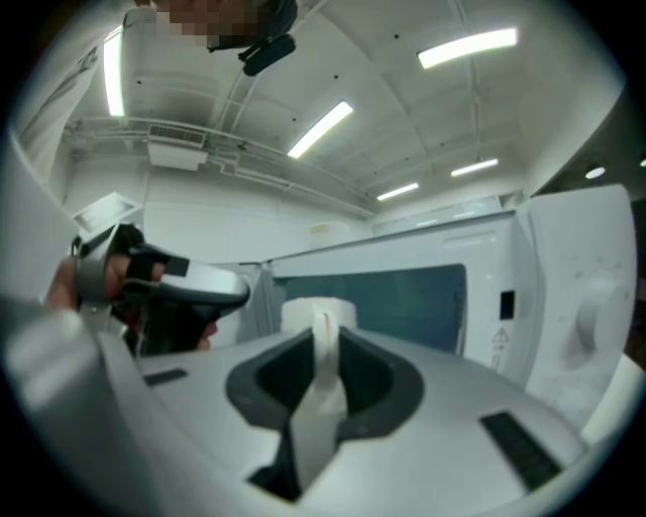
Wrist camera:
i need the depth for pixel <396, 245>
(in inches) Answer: Around 4.9 inches
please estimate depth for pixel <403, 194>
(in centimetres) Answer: Around 495.5 centimetres
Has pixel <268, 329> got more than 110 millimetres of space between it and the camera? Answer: Yes
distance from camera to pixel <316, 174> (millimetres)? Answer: Around 3938 millimetres
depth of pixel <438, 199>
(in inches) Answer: Around 159.7 inches
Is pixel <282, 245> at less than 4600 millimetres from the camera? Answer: Yes
